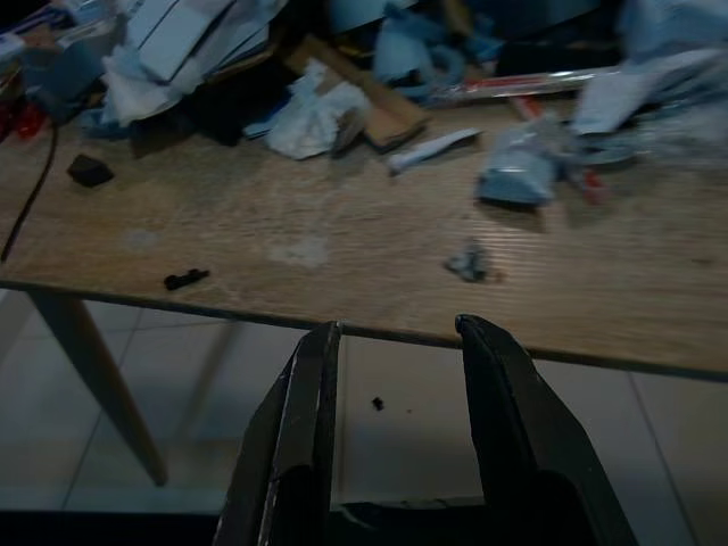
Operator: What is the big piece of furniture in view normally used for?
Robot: It is a table, normally used for putting things on or working at.
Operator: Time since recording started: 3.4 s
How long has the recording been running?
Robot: 3.4 seconds
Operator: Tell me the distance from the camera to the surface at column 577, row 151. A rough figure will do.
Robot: 10 inches
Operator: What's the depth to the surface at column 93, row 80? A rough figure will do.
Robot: 15 inches
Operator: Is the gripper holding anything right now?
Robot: No, nothing
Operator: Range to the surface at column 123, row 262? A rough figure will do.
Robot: 11 inches
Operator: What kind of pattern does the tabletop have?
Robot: It has a light brown wood-grain pattern with some pale smudges.
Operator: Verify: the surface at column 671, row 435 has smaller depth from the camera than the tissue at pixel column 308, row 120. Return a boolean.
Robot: false
